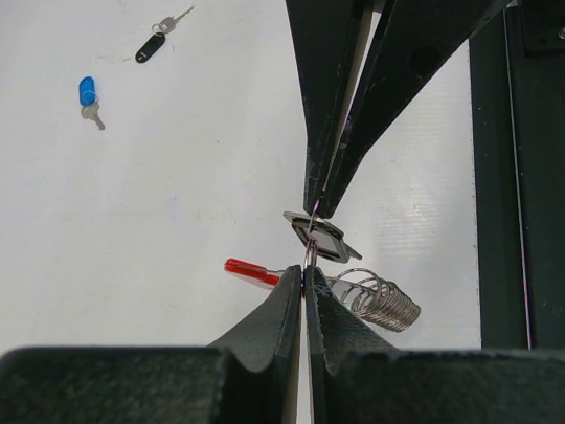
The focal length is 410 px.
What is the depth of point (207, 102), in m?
0.466
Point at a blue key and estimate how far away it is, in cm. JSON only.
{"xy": [88, 88], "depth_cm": 51.8}
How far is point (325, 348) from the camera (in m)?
0.077
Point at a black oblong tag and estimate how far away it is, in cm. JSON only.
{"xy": [157, 39], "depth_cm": 51.5}
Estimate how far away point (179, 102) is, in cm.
47.7
